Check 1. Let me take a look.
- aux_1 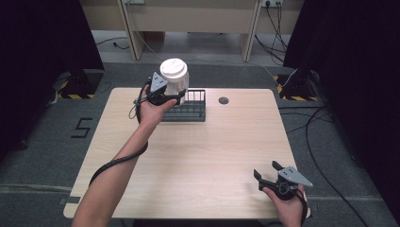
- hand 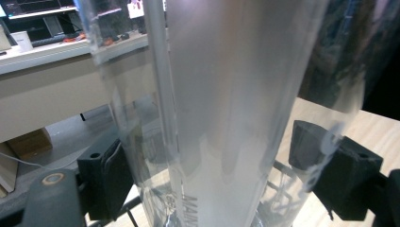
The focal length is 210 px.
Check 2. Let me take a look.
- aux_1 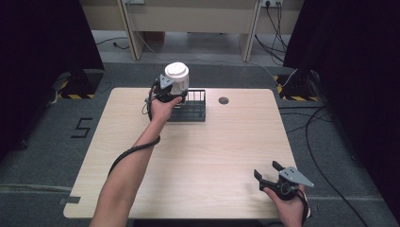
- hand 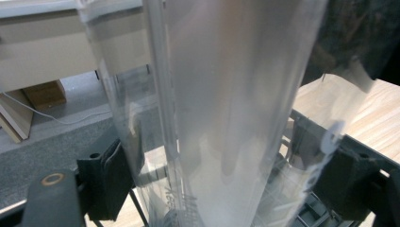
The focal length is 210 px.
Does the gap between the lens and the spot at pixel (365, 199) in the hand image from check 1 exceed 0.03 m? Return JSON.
{"value": true}
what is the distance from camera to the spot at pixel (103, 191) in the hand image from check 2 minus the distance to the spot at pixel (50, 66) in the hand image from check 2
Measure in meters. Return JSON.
{"value_m": -1.12}
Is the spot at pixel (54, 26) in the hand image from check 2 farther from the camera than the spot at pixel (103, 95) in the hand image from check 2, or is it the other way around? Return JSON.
{"value": "spot at pixel (103, 95) in the hand image from check 2"}
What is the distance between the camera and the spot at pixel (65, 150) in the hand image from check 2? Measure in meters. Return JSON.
{"value_m": 1.22}
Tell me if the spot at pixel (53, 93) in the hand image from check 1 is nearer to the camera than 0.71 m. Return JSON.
{"value": false}
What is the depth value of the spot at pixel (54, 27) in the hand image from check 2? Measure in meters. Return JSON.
{"value_m": 1.09}
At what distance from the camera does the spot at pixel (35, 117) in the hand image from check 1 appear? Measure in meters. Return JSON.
{"value_m": 1.22}
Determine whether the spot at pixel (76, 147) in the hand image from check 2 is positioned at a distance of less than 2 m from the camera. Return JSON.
{"value": true}
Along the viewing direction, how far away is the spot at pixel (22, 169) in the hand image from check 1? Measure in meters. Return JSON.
{"value_m": 1.44}
